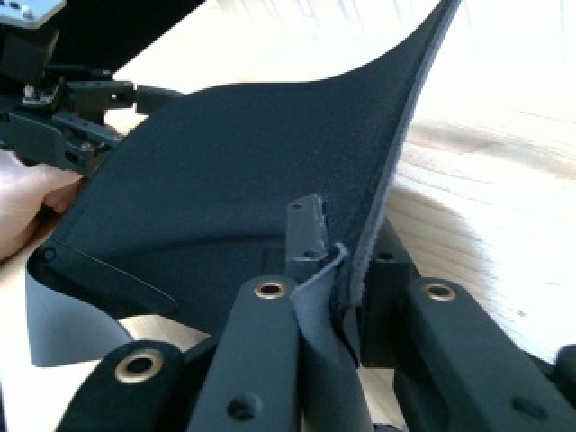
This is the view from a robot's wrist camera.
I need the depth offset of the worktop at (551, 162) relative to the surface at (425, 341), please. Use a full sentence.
Relative to the surface at (425, 341), the worktop at (551, 162) is further back by 10.2 cm.
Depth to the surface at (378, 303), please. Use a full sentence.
From the viewpoint of this photo, the surface at (378, 303) is 7.7 cm away.
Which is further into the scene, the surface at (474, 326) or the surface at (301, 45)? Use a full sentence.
Between the surface at (474, 326) and the surface at (301, 45), the object deeper in the scene is the surface at (301, 45).
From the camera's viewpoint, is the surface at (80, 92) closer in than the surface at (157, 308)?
nope
